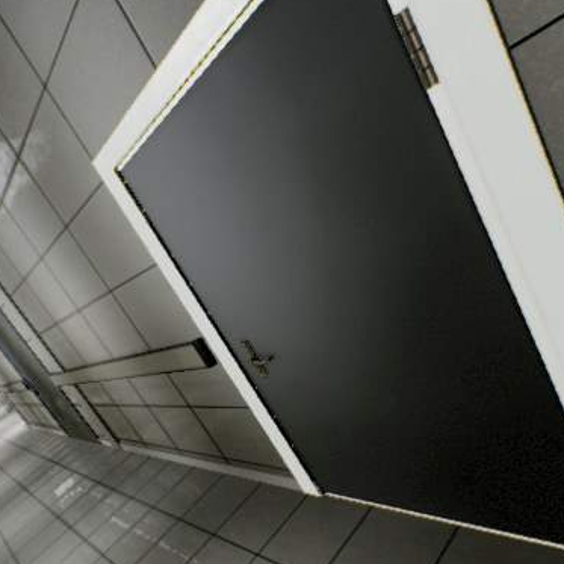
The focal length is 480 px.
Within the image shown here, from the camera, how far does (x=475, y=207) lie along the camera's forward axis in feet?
4.39

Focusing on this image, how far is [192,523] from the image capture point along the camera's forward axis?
312 cm

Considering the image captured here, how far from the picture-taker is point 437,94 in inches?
50.4

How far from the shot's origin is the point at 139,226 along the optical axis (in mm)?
2482

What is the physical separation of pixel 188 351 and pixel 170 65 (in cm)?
155

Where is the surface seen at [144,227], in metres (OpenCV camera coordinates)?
(-0.70, -0.26, 2.46)

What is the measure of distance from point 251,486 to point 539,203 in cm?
268

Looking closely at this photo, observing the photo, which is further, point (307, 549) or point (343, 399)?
point (307, 549)

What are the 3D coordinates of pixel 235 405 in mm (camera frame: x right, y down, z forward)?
(-293, 776, 2895)

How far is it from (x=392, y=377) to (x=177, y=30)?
4.66ft

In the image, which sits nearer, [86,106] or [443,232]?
[443,232]

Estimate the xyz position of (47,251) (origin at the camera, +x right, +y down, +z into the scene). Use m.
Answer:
(-1.76, -0.21, 3.61)

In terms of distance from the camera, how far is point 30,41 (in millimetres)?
2328

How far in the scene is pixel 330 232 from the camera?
1.70 metres

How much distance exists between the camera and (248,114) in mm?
1680

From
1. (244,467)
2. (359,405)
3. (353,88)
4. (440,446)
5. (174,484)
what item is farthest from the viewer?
(174,484)

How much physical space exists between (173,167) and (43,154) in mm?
1212

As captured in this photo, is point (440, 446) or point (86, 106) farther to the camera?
point (86, 106)

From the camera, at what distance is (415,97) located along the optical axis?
4.28 feet

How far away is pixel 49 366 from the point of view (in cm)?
567

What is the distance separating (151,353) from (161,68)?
188 cm

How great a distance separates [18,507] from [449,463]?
5.66m

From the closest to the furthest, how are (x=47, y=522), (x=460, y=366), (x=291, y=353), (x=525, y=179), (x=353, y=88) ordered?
(x=525, y=179), (x=353, y=88), (x=460, y=366), (x=291, y=353), (x=47, y=522)
